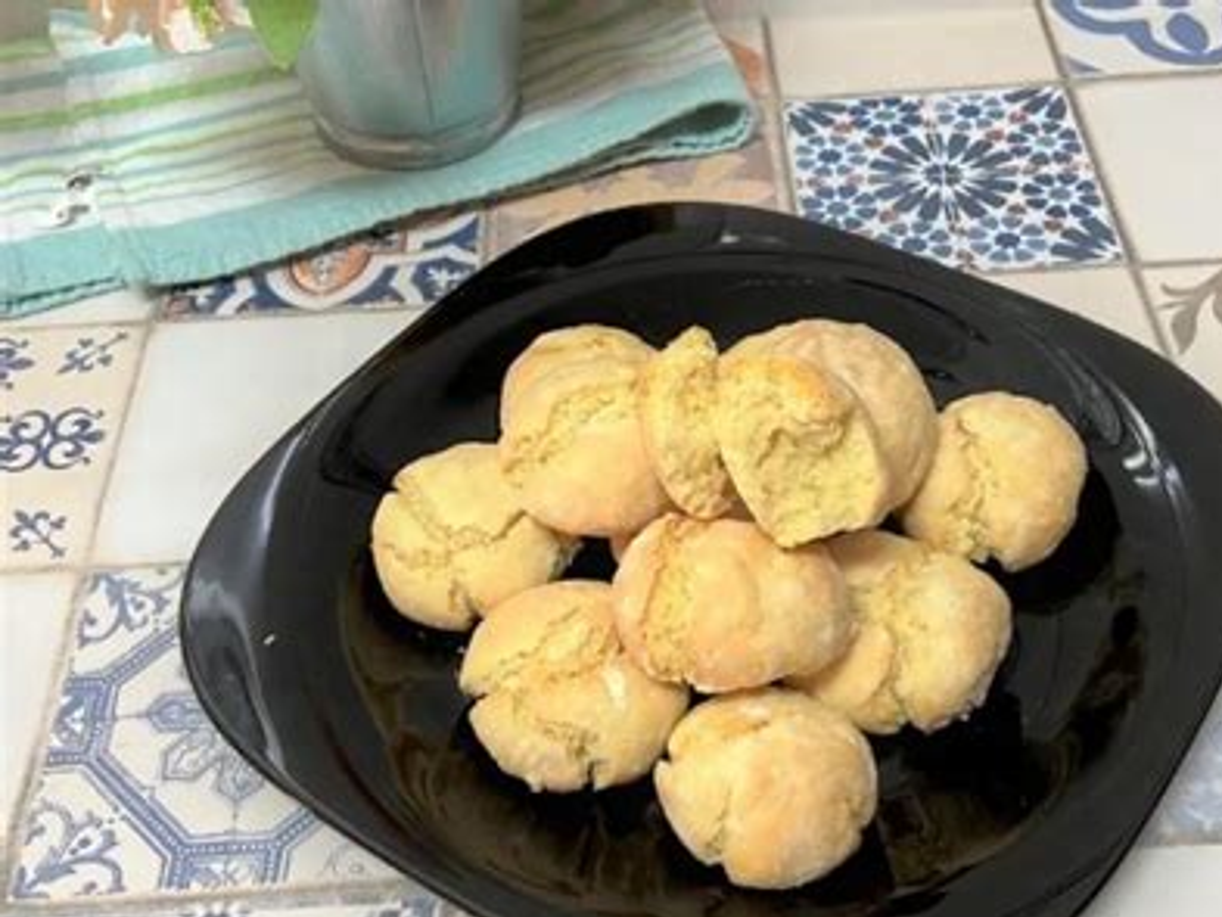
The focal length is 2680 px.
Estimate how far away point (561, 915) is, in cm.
64.9
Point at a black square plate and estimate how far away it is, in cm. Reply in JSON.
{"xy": [940, 794], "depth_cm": 68.7}
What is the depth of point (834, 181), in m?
0.930
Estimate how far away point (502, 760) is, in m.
0.685
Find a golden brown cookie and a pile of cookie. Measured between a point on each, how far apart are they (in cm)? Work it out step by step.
Golden brown cookie: pixel (729, 604), depth ≈ 66.3 cm
Pile of cookie: pixel (729, 570), depth ≈ 66.6 cm
Gap across the image ≈ 0.8 cm
Depth gap = 66.6 - 66.3 = 0.3 cm
Distance = √(gap across the image² + depth gap²) = √(0.8² + 0.3²) = 0.9 cm
